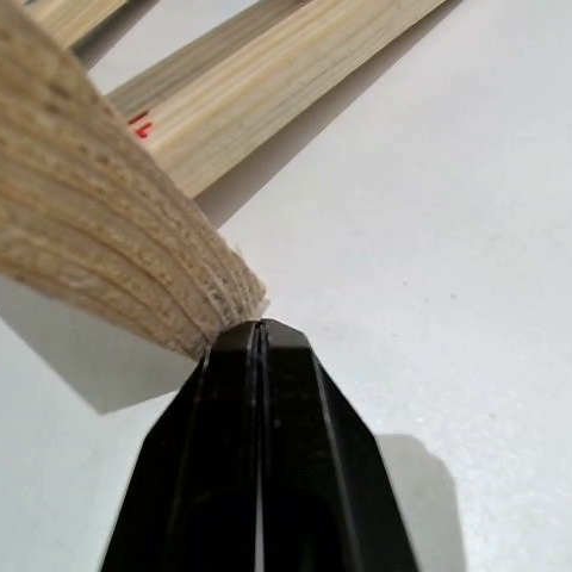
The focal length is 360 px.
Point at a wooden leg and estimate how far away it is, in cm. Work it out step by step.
Position in the image: (10, 163)
Opposite edges: (13, 277), (97, 92)
Span in pixels = √((97 - 13)² + (277 - 92)²) = 203 px
Actual span ≈ 3.5 cm
Depth = focal length × actual span / span in pixels = 360 × 3.5 / 203 = 6.2 cm
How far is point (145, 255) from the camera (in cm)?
7.2
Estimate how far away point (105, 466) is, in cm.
9.8
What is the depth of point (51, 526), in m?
0.094
